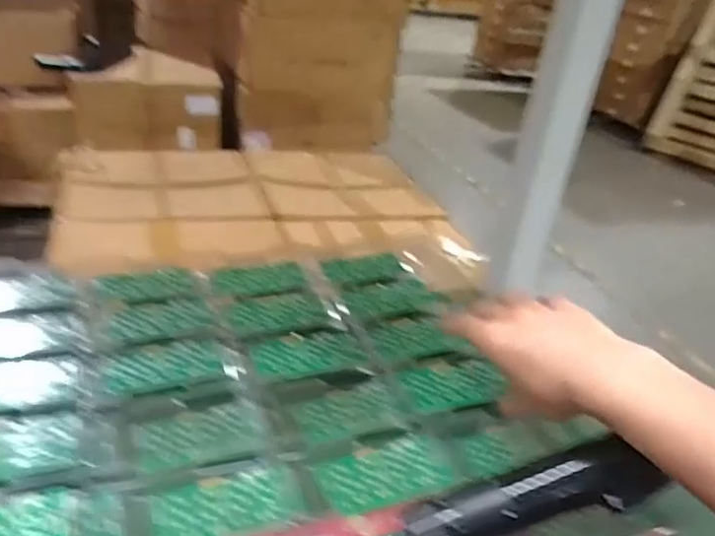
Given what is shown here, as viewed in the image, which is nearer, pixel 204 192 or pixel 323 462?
pixel 323 462

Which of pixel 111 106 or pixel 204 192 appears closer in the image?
pixel 204 192

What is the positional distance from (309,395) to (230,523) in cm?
13.8

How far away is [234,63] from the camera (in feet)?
8.335

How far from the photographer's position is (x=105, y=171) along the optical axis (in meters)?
1.842

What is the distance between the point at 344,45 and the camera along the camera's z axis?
2265mm

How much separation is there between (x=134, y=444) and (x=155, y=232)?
3.775 ft

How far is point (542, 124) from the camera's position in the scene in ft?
2.025

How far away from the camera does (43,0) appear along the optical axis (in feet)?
7.239

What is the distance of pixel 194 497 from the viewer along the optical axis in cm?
40.7

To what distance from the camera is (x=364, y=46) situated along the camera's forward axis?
2282 millimetres

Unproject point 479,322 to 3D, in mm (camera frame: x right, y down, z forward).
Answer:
(90, 41, 471)

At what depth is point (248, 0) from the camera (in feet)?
7.019

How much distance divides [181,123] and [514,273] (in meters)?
1.838

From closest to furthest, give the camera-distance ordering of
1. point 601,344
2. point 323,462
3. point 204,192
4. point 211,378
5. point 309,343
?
point 601,344, point 323,462, point 211,378, point 309,343, point 204,192

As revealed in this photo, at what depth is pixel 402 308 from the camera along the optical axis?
0.633 m

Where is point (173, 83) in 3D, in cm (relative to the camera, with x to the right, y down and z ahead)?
(-64.5, -64.6, 216.9)

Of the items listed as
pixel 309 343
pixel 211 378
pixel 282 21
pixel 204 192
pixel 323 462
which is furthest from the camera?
pixel 282 21

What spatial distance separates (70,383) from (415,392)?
0.269m

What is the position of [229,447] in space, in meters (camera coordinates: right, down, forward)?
(-0.091, 0.128, 0.444)

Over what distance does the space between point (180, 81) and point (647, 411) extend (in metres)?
2.135

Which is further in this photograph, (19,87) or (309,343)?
(19,87)

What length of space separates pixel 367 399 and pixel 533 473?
0.168 metres
